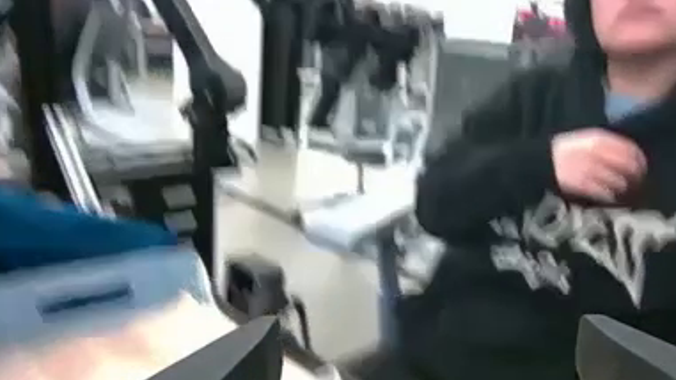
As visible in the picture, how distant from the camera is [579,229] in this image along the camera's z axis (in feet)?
1.69

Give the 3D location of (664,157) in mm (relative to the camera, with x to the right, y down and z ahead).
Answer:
(294, -30, 498)

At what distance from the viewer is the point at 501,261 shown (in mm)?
545

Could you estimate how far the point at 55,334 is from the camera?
0.43 m

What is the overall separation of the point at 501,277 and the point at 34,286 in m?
0.39

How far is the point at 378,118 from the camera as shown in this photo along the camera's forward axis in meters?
3.02

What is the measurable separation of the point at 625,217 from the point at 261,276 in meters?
0.33

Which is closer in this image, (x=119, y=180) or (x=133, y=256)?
(x=133, y=256)

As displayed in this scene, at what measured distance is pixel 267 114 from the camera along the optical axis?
3719 mm

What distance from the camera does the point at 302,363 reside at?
1.374ft

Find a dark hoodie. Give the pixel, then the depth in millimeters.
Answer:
(643, 249), 489 millimeters

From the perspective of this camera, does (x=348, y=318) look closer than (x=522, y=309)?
No

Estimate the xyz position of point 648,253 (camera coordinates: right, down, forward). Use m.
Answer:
(0.277, 0.056, 0.487)

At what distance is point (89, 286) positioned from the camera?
43.2cm

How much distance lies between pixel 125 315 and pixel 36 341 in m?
0.06

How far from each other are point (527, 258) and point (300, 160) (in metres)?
3.31

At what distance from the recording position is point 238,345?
8.9cm

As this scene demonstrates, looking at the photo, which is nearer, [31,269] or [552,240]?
[31,269]
